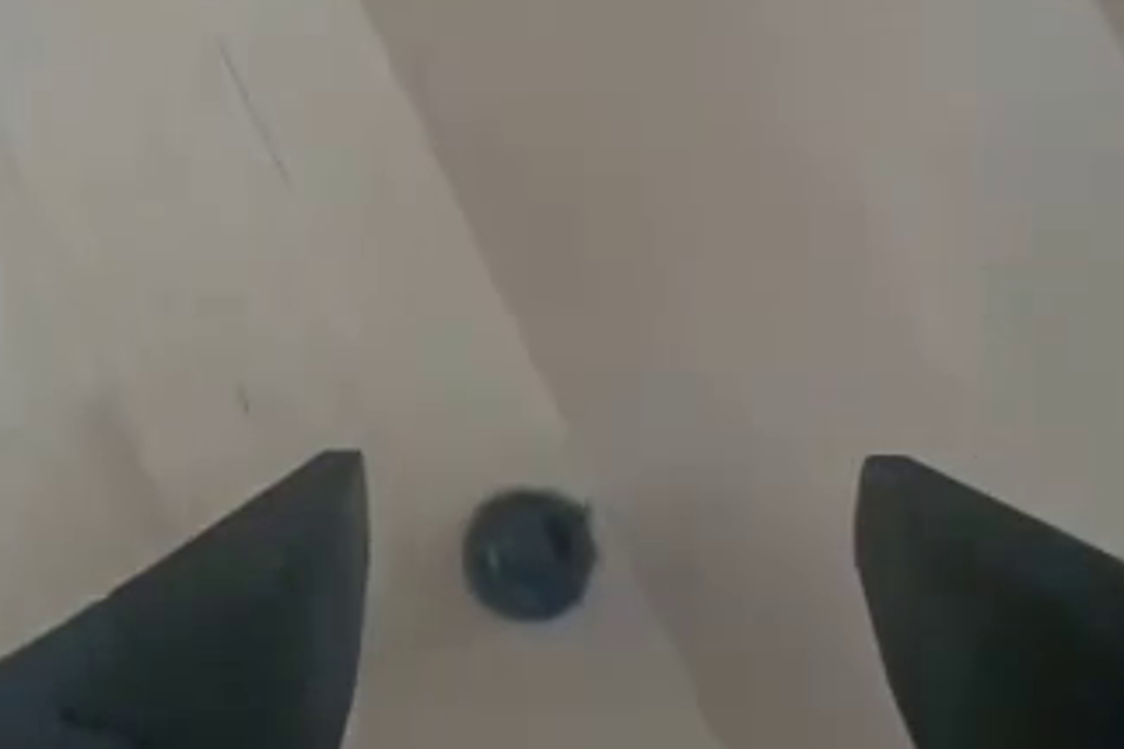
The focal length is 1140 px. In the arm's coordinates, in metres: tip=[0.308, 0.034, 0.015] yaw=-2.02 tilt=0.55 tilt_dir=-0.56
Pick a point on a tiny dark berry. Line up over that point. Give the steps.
Tiny dark berry: at (526, 551)
Where the gripper would land: (597, 528)
Offset right in the image ≈ -0.009 m
Offset up in the image ≈ -0.002 m
Image right, in the arm's axes = (cos(yaw), sin(yaw)) = (cos(-2.02), sin(-2.02)) = (-0.434, -0.901)
Image up, in the arm's axes = (-sin(yaw), cos(yaw)) = (0.901, -0.434)
Move = offset right × image right + offset up × image up = -0.009 × (-0.434, -0.901) + (-0.002) × (0.901, -0.434) = (0.002, 0.009) m
Goal = tip + move = (0.308, 0.034) + (0.002, 0.009) = (0.310, 0.043) m
Distance to move = √(0.002² + 0.009²) = 0.009 m
Already lined up (within 0.02 m)? 0.009 < 0.02, so yes
